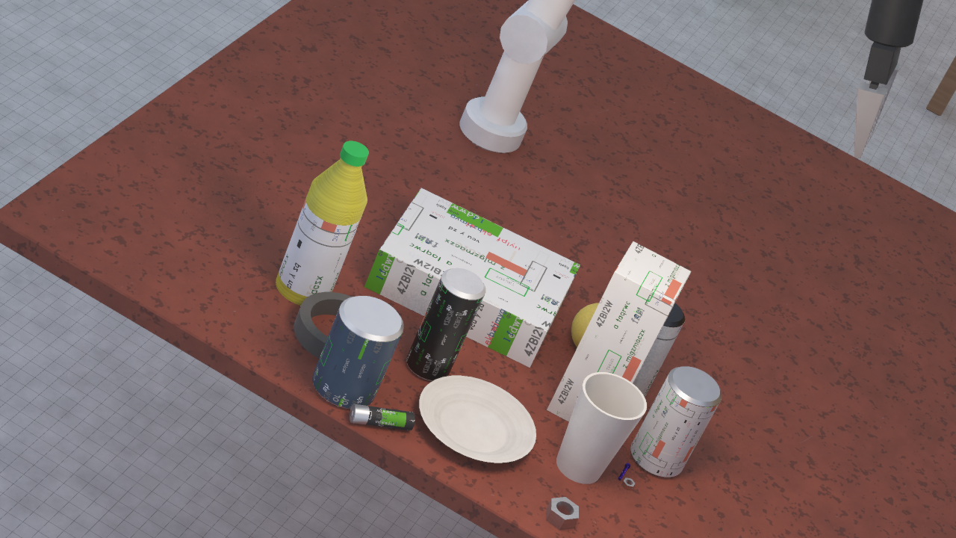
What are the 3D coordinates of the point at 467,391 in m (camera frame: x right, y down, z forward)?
(-0.012, 0.141, 2.383)

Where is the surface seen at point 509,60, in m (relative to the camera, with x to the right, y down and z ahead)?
(0.042, -0.277, 2.762)

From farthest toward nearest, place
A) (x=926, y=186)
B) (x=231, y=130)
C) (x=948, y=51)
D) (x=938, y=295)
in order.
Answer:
1. (x=948, y=51)
2. (x=926, y=186)
3. (x=938, y=295)
4. (x=231, y=130)

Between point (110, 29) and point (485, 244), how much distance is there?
160.7 centimetres

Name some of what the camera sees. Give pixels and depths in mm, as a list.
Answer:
- can [676,421]: 2348 mm
- cup [599,425]: 2282 mm

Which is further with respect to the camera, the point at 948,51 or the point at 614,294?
the point at 948,51

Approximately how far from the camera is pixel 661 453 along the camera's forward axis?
2.376 metres

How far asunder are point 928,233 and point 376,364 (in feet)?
3.678

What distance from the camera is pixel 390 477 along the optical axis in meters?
3.214

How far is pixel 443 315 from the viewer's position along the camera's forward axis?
233.4cm

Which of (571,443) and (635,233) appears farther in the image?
(635,233)

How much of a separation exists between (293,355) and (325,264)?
0.115 m

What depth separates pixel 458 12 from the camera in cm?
309.2

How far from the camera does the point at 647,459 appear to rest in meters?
2.387

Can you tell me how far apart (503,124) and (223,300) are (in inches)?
23.26

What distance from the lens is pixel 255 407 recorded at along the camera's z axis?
323.3 centimetres

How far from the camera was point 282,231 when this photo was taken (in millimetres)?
2520

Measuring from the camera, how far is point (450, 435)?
91.52 inches
